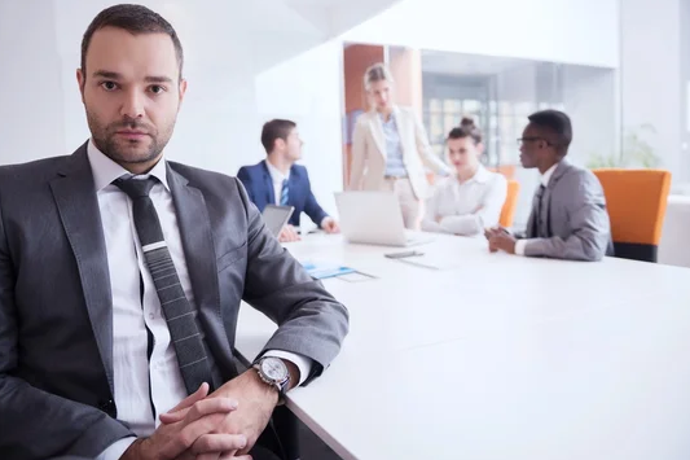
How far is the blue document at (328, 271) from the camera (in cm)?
205.6
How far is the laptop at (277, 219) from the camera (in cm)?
262.5
